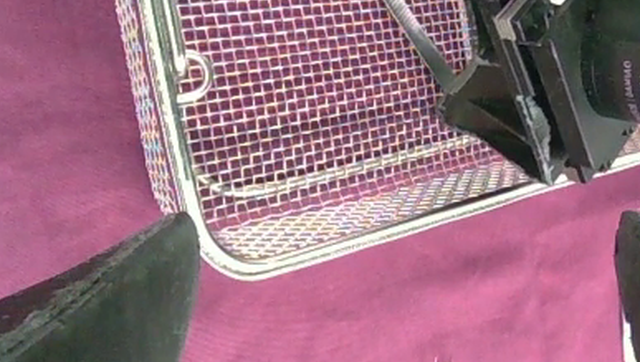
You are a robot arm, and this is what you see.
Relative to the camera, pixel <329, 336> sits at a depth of 342 millimetres.
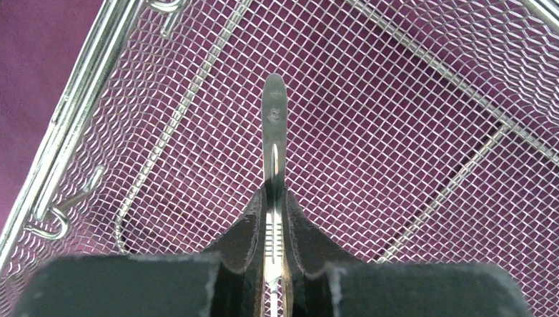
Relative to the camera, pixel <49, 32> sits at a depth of 171 millimetres.
